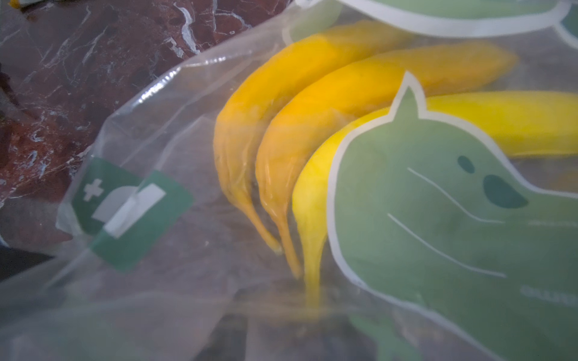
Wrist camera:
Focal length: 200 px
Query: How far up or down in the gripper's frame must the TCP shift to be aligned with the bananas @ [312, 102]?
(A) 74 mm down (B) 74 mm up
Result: B
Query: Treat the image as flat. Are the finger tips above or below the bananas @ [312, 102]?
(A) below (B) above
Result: A
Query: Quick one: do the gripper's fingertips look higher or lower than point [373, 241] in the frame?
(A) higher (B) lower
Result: B
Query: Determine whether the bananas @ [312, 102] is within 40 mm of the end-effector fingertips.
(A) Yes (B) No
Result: B
